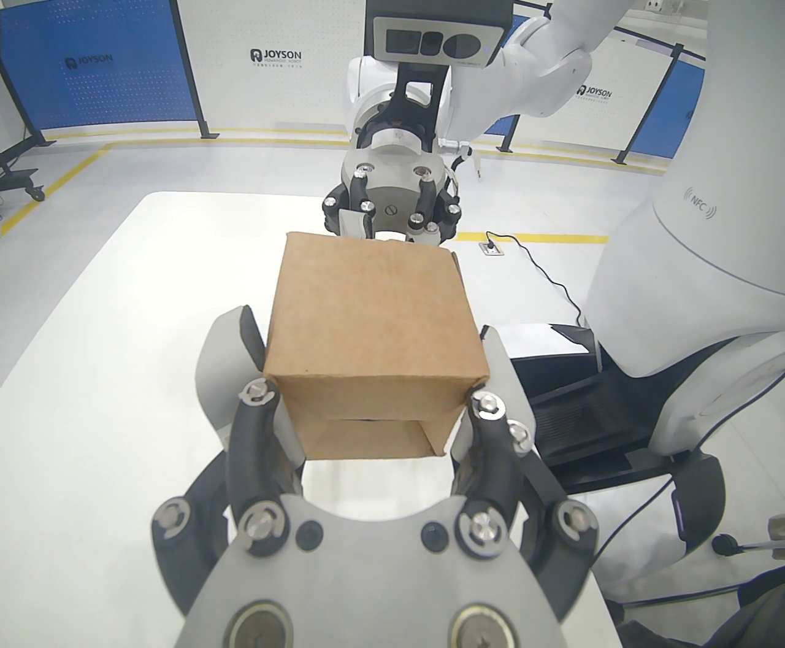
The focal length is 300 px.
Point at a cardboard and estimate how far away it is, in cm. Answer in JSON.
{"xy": [375, 361], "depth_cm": 9.1}
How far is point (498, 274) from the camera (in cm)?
157.3
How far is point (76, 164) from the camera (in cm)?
208.4
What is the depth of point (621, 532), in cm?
46.0
